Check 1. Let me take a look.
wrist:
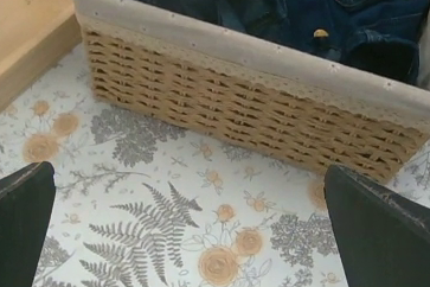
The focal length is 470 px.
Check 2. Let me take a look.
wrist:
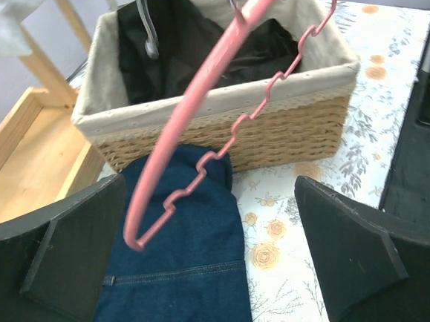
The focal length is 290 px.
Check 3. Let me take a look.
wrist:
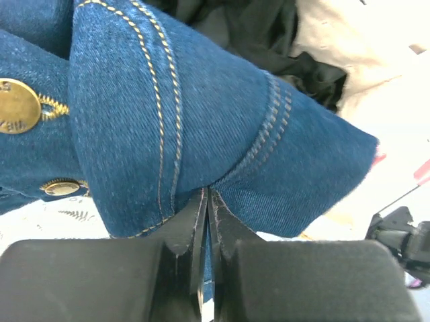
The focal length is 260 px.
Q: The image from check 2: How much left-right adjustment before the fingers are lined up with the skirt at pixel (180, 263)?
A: left 0.040 meters
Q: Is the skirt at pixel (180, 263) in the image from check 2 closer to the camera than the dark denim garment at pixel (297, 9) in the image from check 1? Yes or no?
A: yes
